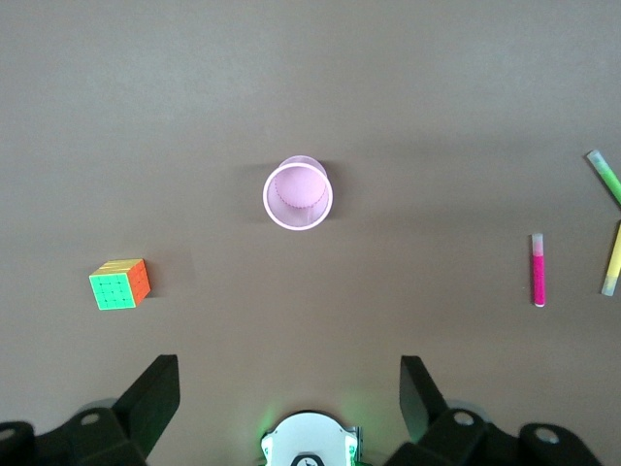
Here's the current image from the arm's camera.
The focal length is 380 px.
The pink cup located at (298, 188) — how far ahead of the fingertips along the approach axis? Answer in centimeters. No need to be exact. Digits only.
42
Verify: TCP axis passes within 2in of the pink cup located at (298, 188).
No
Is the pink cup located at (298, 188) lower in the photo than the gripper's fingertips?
No
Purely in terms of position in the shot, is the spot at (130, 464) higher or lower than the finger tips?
Lower
